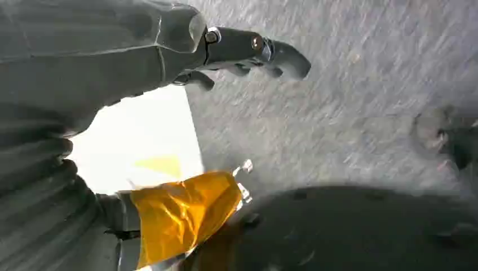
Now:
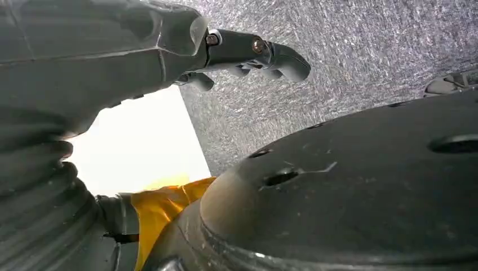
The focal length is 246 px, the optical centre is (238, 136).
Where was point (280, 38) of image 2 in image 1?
[287, 38]
